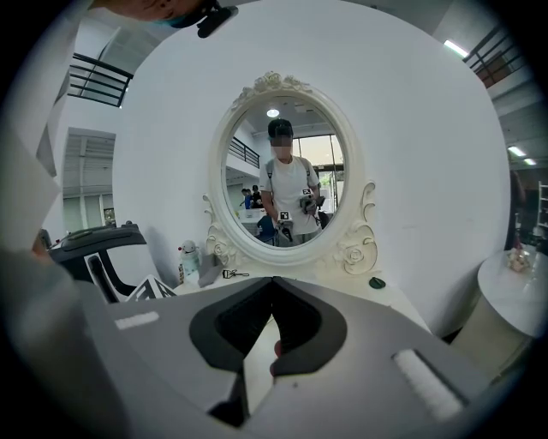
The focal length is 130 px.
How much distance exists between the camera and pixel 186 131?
0.482 m

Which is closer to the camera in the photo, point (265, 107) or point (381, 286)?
point (381, 286)

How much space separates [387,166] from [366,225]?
211 millimetres

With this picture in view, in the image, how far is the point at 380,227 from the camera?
357 mm

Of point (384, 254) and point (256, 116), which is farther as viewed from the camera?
point (256, 116)

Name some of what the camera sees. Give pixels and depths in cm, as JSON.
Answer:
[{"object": "dark round lid", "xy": [377, 282], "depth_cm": 32.6}]

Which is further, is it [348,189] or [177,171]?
[177,171]

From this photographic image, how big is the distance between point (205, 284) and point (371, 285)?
56.3 centimetres

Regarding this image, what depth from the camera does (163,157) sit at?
0.549m

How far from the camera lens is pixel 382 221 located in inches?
13.92

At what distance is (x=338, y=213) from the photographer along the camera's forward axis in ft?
1.231

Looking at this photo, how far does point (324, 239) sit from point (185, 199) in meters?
0.614

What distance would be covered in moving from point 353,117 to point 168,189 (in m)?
0.873

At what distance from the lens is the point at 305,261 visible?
41.5 cm

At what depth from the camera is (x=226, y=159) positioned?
1.609 ft

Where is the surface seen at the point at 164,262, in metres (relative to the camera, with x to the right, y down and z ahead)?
(-0.745, 0.318, 0.696)

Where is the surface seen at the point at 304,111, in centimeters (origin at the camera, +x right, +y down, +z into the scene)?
(10.6, -37.0, 38.2)

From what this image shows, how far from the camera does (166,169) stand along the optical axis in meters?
0.552
